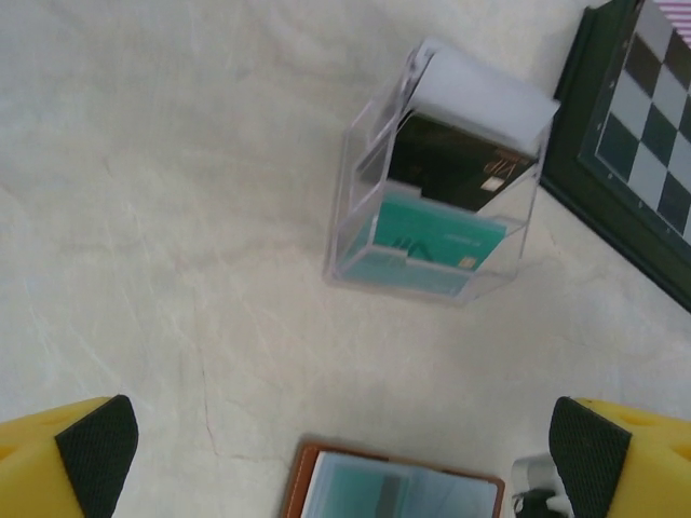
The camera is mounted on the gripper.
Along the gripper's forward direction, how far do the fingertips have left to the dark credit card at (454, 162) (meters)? ~0.162 meters
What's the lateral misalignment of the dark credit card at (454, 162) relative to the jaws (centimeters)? 6.2 centimeters right
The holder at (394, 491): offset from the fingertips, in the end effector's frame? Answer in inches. 1.3 inches right, 6.3 inches down, 3.7 inches forward
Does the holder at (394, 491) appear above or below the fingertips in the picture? below
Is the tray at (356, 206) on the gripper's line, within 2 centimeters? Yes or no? yes
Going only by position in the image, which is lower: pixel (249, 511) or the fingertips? pixel (249, 511)
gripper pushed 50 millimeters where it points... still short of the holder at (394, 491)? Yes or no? yes
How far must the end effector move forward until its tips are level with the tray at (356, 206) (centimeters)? ~15.1 centimeters
